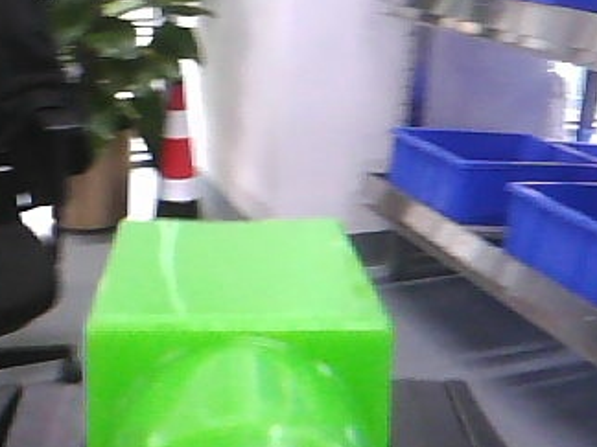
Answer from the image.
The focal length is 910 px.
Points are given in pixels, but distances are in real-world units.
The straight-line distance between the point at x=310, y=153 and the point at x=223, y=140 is 1.4 ft.
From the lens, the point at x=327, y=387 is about 0.3 ft away.
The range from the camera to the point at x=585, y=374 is 7.3 ft.
